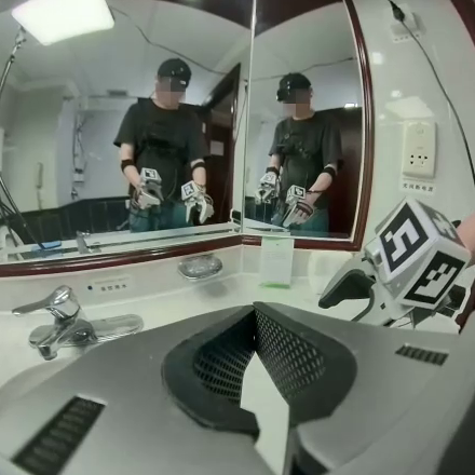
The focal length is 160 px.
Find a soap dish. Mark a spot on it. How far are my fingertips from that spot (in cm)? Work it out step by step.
Where the fingertips would meet: pixel (263, 296), depth ≈ 11.0 cm
Soap dish: pixel (200, 267), depth ≈ 38.6 cm
Ahead = object depth − fingertip depth = 38.6 − 11.0 = 27.6 cm
Right of the fingertips ≈ -13.7 cm
Down from the fingertips ≈ 5.8 cm
Distance = √(ahead² + right² + down²) = √(27.6² + (-13.7)² + 5.8²) = 31.4 cm
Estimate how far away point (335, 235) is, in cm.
47.0
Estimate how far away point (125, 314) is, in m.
0.29
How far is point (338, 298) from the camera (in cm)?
22.3
